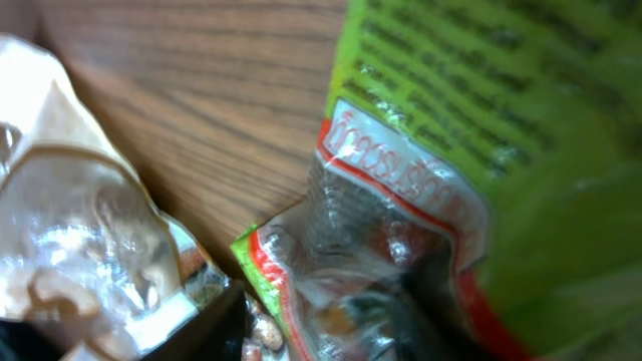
the move, not forward, that aims the claw at the pale green packet @ x=483, y=129, in centimeters? Use a full sentence.
Answer:
The lateral and vertical move bringing the gripper in line with the pale green packet @ x=483, y=129 is 3.6 centimeters right and 5.1 centimeters up.
